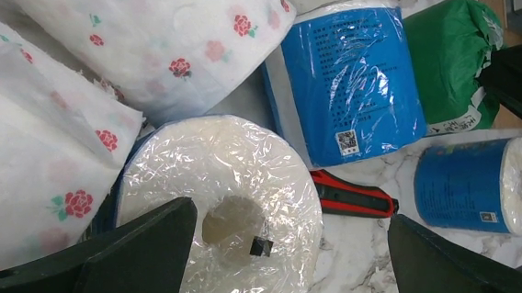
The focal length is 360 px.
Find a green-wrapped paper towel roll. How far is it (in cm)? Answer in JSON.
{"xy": [454, 35], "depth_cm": 27.7}
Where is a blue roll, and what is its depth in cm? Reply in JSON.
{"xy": [342, 86], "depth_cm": 23.3}
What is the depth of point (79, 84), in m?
0.133
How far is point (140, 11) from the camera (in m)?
0.158
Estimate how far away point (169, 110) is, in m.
0.183
